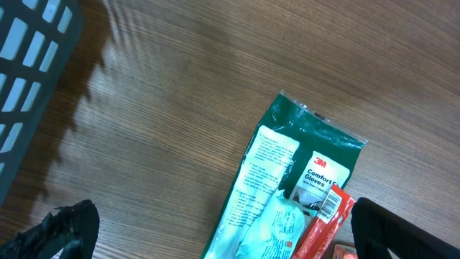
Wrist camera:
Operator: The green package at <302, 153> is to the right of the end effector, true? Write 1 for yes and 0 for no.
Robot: 1
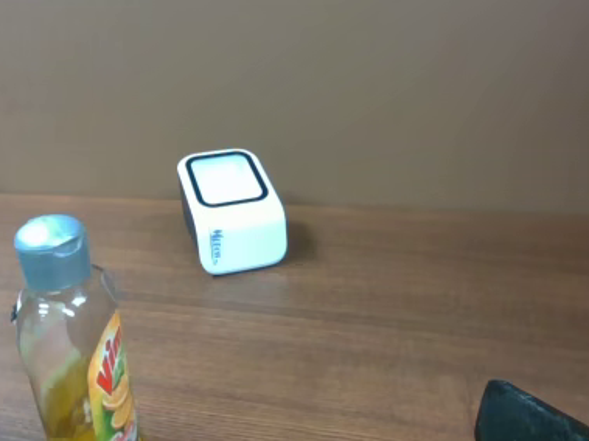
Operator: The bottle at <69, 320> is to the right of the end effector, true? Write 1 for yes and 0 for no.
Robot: 0
